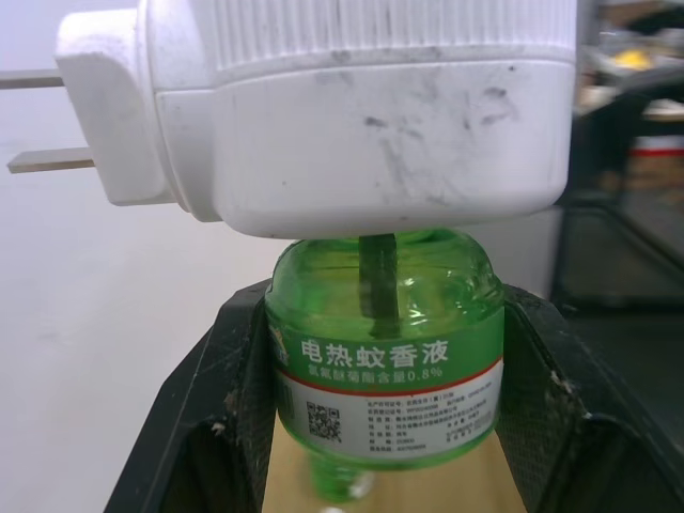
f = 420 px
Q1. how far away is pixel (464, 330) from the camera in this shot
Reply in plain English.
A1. Depth: 6.4 cm.

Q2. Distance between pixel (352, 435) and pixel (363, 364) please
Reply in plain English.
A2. I get 1.2 cm.

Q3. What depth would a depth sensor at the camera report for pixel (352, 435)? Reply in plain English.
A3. Pixel (352, 435) sits about 6.5 cm away.

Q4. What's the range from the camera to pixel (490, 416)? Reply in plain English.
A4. I'd estimate 7.2 cm.

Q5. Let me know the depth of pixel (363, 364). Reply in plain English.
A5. 6.2 cm or so.

